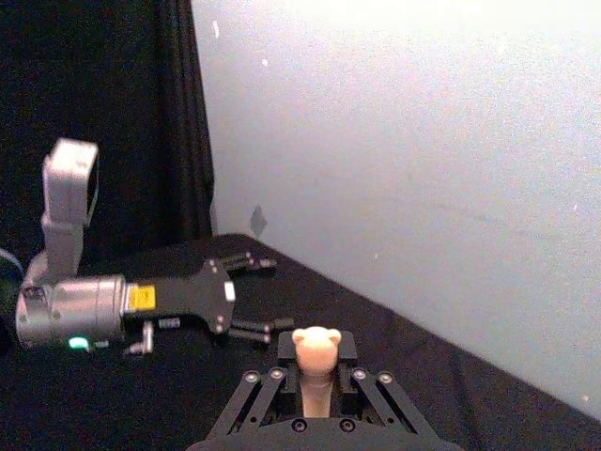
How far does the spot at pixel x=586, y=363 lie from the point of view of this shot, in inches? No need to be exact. 15 inches
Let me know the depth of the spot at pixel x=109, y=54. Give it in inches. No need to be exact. 32 inches
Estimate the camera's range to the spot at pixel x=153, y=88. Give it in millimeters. 881 millimeters
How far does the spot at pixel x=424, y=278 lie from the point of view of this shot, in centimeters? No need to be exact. 51 centimeters
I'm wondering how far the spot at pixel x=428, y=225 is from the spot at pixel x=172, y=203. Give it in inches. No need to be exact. 27 inches
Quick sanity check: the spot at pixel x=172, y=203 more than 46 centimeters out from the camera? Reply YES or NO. YES
